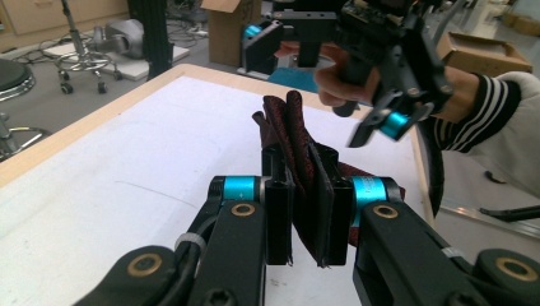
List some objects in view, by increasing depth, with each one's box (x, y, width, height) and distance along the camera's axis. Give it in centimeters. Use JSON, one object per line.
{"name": "cardboard box", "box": [437, 32, 95, 44], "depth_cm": 149.2}
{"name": "black stool", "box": [55, 0, 69, 94], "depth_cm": 180.8}

